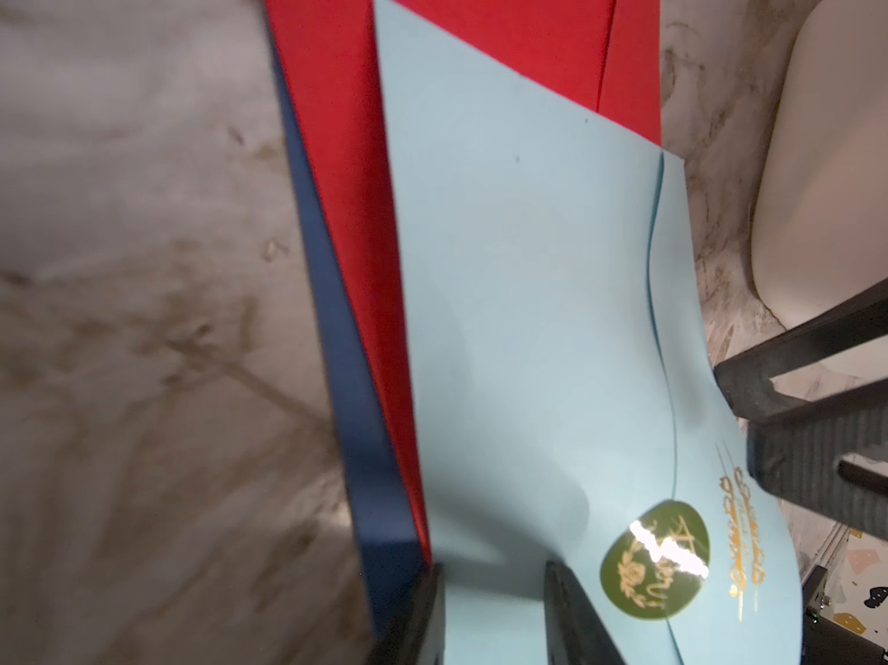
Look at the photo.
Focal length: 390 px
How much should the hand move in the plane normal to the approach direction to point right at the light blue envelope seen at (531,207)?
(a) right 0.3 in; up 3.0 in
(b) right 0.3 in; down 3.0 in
a
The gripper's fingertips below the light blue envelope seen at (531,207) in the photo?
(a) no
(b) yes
b
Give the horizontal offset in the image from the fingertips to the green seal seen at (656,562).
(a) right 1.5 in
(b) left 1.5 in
a
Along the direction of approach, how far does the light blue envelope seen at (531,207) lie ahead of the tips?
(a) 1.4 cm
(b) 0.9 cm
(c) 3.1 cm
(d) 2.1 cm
c
